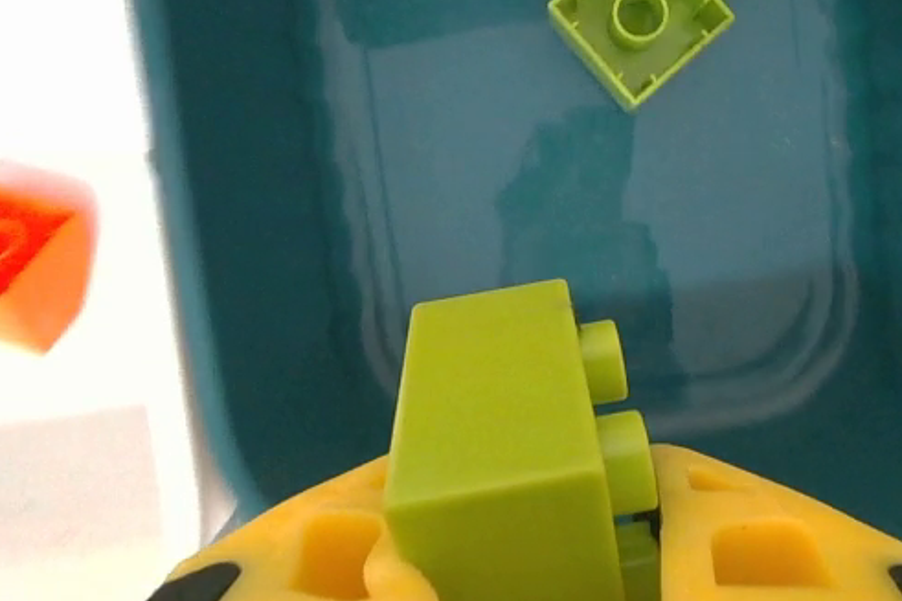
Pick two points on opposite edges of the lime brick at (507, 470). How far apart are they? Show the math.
Real span ~ 2.5 cm
Opposite edges: (390, 470), (653, 470)
Span in the image = 653 - 390 = 263 px
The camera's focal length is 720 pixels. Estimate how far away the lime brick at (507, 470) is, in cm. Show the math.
Depth = focal length * real span / span in the image = 720 * 2.5 / 263 = 6.8 cm
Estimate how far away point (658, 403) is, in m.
0.20
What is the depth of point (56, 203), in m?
0.20
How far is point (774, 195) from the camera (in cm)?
19.3
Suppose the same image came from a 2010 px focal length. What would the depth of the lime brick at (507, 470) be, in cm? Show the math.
Depth = focal length * real span / span in the image = 2010 * 2.5 / 263 = 19.1 cm
